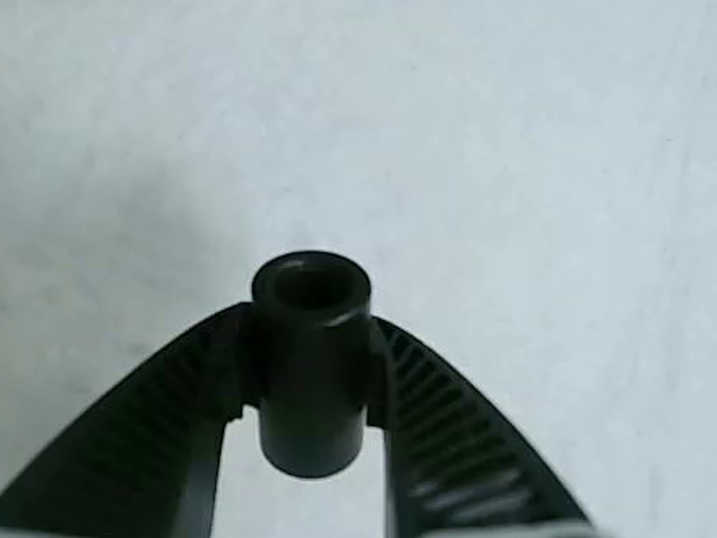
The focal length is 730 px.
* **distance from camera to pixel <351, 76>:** 20.5 centimetres.
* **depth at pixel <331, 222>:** 19.4 centimetres.
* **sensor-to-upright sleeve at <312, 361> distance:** 11.8 centimetres.
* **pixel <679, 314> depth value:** 21.3 centimetres.
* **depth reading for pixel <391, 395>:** 11.0 centimetres.
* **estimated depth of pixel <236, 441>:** 17.6 centimetres.
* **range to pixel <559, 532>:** 8.1 centimetres.
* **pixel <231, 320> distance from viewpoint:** 12.4 centimetres.
